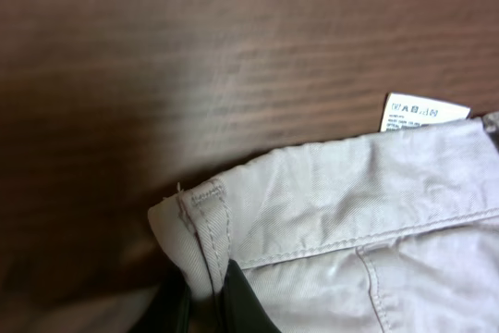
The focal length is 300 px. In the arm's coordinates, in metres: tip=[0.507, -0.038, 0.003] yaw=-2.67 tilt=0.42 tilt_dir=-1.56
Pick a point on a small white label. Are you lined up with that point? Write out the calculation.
Small white label: pixel (411, 111)
Spot straight below the gripper: (200, 263)
Gap right in the picture ≈ 0.081 m
Gap up in the picture ≈ 0.054 m
Picture right, in the arm's axes = (cos(yaw), sin(yaw)) = (cos(-2.67), sin(-2.67)) = (-0.891, -0.454)
Picture up, in the arm's axes = (-sin(yaw), cos(yaw)) = (0.454, -0.891)
Move = gap right * picture right + gap up * picture up = 0.081 * (-0.891, -0.454) + 0.054 * (0.454, -0.891) = (-0.048, -0.085) m
New position = tip + move = (0.507, -0.038) + (-0.048, -0.085) = (0.459, -0.123) m
Length of the move = sqrt((-0.048)^2 + (-0.085)^2) = 0.098 m
Lined up (within 0.02 m)? 0.098 >= 0.02, so no
